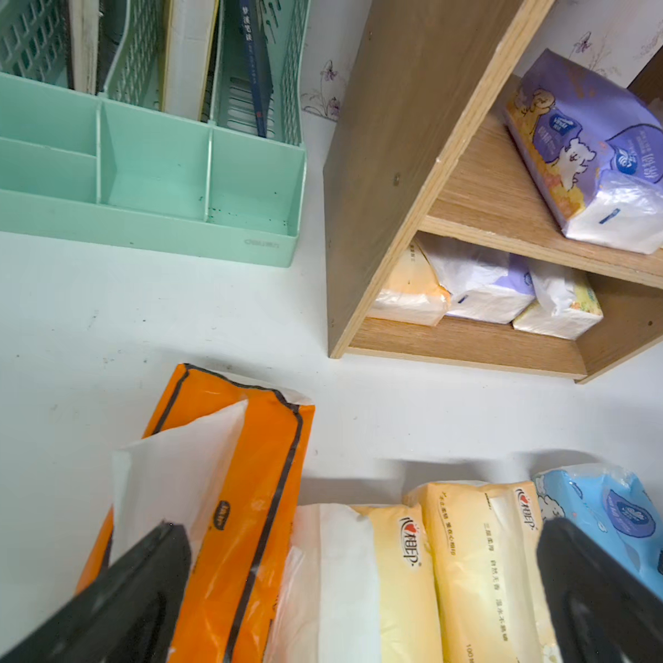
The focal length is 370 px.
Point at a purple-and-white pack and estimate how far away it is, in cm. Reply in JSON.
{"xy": [621, 189], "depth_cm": 24.0}
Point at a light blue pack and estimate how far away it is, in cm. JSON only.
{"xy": [595, 493], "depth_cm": 32.4}
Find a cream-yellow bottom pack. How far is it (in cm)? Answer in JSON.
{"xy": [356, 604], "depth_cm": 20.7}
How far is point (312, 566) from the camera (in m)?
0.21
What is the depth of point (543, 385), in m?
0.43
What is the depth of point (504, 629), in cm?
23.1
